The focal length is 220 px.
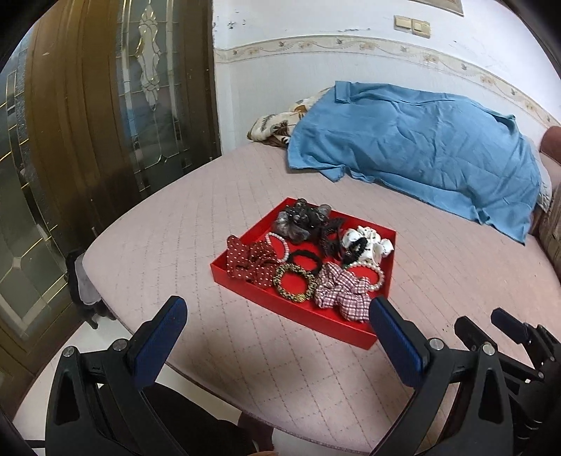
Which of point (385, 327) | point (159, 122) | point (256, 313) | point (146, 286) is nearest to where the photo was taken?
point (385, 327)

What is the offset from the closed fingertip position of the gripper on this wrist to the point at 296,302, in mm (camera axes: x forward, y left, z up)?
(147, -23, -55)

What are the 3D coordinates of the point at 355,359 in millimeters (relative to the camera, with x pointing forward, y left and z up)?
(215, -90, -147)

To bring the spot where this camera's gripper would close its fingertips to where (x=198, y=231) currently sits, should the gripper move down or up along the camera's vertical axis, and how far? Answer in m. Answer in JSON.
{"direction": "up", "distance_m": 0.042}

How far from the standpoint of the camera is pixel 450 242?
15.49 inches

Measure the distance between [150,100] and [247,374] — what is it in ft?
3.51

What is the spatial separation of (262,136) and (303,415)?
0.93m

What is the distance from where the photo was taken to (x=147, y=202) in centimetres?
53.5

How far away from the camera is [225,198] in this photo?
524 mm

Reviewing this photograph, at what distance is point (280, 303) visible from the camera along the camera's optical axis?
0.820ft

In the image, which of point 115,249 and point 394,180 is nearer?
point 115,249

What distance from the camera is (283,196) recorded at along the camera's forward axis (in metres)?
0.53

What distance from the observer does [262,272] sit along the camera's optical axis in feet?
0.96

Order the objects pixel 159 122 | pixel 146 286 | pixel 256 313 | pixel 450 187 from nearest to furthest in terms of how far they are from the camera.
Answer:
pixel 256 313 < pixel 146 286 < pixel 450 187 < pixel 159 122

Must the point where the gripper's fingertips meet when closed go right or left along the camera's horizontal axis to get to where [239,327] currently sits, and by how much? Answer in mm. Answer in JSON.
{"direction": "left", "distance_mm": 50}

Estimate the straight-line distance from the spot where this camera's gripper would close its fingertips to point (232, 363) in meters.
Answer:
0.15

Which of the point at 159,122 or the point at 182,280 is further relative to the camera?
the point at 159,122

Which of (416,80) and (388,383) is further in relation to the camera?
(416,80)

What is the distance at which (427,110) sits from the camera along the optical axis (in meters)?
0.57

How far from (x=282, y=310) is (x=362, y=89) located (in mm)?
936

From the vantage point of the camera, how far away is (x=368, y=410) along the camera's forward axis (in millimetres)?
162

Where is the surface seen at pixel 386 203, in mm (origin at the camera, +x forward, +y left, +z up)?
(522, -286, 84)

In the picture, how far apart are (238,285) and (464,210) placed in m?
0.70

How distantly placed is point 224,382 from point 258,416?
5.6 cm

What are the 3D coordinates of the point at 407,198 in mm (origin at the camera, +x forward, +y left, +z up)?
(555, -384, 111)

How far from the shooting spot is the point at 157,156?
874 millimetres

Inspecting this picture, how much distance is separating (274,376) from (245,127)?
1280 millimetres
